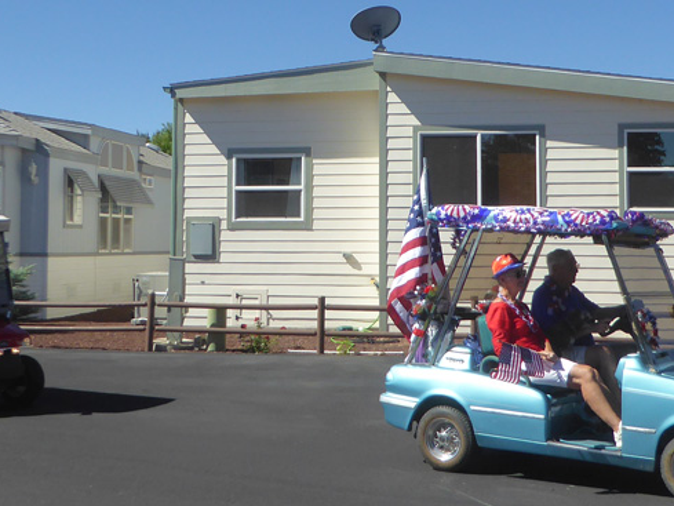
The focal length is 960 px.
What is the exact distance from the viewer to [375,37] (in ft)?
54.2

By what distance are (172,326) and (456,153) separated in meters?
5.40

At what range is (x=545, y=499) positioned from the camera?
6281 millimetres

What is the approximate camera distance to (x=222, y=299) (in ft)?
53.5

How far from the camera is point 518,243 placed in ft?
25.2

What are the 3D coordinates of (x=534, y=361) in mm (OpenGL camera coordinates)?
(1355, -750, -6681)

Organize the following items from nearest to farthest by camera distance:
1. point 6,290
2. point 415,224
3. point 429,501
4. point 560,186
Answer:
point 429,501 → point 415,224 → point 6,290 → point 560,186

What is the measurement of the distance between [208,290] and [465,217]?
996 centimetres

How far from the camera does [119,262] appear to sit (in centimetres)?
2427

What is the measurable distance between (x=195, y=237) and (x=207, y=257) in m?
0.39

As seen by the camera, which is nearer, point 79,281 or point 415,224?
point 415,224

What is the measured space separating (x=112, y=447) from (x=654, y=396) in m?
4.16

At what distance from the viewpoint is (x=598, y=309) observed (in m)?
7.07

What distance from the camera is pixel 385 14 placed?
16244 mm

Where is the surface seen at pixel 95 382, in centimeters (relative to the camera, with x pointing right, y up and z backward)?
(-287, -154, -1129)

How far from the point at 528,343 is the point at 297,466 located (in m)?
1.93

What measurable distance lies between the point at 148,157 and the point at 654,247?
74.1 ft

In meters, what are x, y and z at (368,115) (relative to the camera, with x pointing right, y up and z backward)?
(0.52, 2.29, -15.99)

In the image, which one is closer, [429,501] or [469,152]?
[429,501]

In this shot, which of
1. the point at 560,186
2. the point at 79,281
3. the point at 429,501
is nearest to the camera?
the point at 429,501

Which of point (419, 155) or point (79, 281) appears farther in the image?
point (79, 281)

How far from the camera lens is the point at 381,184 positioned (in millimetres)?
15102

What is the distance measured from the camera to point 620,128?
583 inches
